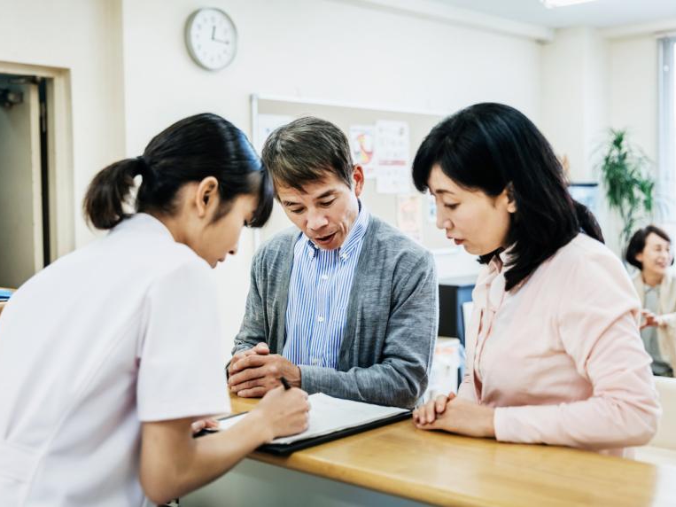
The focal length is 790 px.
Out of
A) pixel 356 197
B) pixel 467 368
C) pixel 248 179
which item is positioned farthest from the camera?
pixel 356 197

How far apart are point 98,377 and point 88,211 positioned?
31 cm

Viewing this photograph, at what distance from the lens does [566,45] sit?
266 inches

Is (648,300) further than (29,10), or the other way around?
(648,300)

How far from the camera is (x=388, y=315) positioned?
1971mm

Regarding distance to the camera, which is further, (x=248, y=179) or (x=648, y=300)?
(x=648, y=300)

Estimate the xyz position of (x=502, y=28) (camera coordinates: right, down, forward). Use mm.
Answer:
(1311, -1787, 6304)

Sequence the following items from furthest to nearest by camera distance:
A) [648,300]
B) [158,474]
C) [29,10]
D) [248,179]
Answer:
[648,300]
[29,10]
[248,179]
[158,474]

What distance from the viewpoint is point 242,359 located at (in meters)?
1.87

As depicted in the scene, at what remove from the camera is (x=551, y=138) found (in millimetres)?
6896

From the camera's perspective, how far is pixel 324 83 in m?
5.07

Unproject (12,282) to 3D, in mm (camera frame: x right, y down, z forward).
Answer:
(-1852, 164, 4522)

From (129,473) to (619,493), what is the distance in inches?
29.1

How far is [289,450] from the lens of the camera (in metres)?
1.40

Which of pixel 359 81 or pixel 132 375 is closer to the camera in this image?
pixel 132 375

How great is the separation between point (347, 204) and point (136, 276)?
918 millimetres

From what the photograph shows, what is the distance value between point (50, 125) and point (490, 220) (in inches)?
125

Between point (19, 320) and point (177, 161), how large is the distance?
353mm

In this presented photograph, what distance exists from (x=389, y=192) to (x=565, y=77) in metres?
2.32

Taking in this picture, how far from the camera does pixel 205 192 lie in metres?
1.33

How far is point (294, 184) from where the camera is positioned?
196 cm

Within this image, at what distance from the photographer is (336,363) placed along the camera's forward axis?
2.02 metres

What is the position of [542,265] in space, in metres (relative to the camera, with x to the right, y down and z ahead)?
(0.40, 0.02, 1.55)
